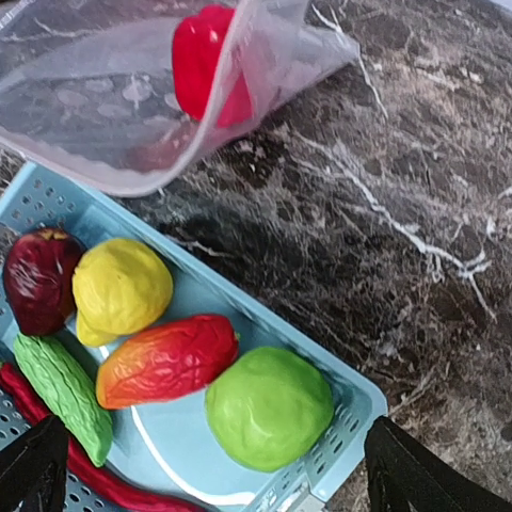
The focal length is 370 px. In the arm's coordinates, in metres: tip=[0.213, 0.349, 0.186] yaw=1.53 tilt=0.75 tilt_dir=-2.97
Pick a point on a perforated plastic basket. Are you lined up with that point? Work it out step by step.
Perforated plastic basket: pixel (165, 450)
Going straight down, the gripper lands at: (253, 402)
Error right in the image ≈ -0.075 m
Error up in the image ≈ -0.049 m
Image right, in the arm's axes = (cos(yaw), sin(yaw)) = (cos(1.53), sin(1.53)) = (0.041, 0.999)
Image up, in the arm's axes = (-sin(yaw), cos(yaw)) = (-0.999, 0.041)
Move = error right × image right + error up × image up = -0.075 × (0.041, 0.999) + (-0.049) × (-0.999, 0.041) = (0.046, -0.077) m
Goal = tip + move = (0.213, 0.349) + (0.046, -0.077) = (0.259, 0.272) m
Distance to move = √(0.046² + (-0.077)²) = 0.090 m
Lined up (within 0.02 m)? 0.090 ≥ 0.02, so no
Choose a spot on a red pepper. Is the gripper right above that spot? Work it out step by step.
Red pepper: pixel (104, 482)
Going straight down, the gripper lands at: (253, 402)
Error right in the image ≈ -0.122 m
Error up in the image ≈ -0.079 m
Image right, in the arm's axes = (cos(yaw), sin(yaw)) = (cos(1.53), sin(1.53)) = (0.041, 0.999)
Image up, in the arm's axes = (-sin(yaw), cos(yaw)) = (-0.999, 0.041)
Move = error right × image right + error up × image up = -0.122 × (0.041, 0.999) + (-0.079) × (-0.999, 0.041) = (0.074, -0.125) m
Goal = tip + move = (0.213, 0.349) + (0.074, -0.125) = (0.287, 0.224) m
Distance to move = √(0.074² + (-0.125)²) = 0.145 m
Lined up (within 0.02 m)? 0.145 ≥ 0.02, so no
